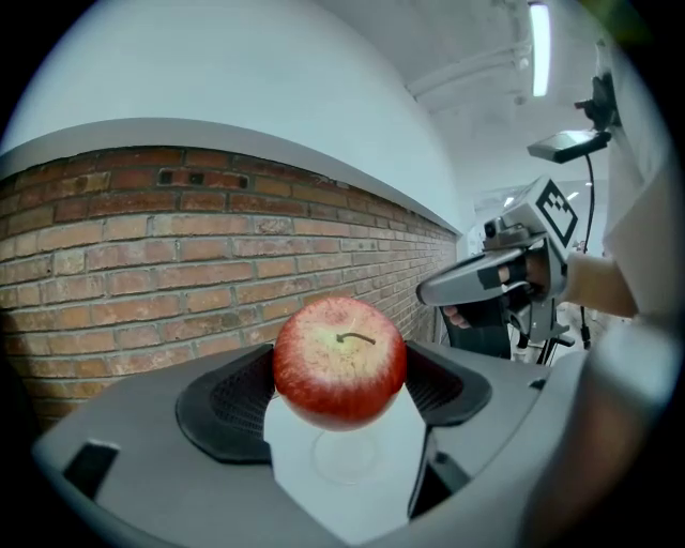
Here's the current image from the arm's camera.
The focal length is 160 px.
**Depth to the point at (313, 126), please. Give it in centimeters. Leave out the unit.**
32.5

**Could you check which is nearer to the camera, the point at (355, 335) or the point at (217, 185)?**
point at (355, 335)

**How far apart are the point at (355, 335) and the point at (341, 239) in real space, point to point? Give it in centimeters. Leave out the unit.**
53.8

